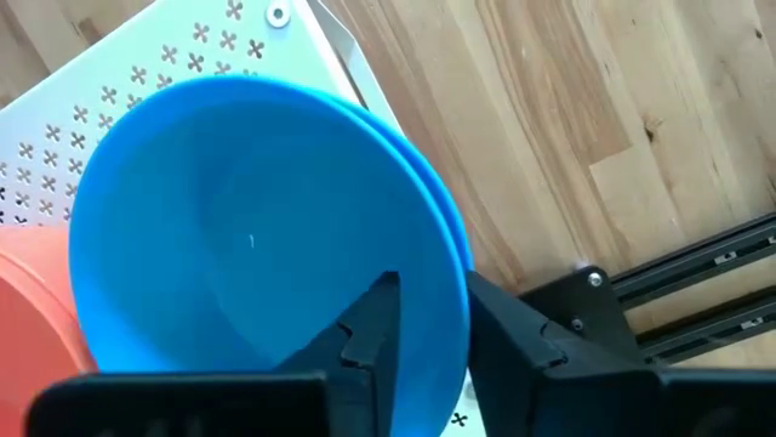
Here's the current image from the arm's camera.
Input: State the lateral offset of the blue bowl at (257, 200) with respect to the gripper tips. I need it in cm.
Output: Left: 5.5 centimetres
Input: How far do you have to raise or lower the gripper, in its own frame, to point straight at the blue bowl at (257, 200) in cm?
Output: Up: 1.7 centimetres
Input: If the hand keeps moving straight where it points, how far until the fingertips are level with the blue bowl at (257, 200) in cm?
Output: 2.5 centimetres
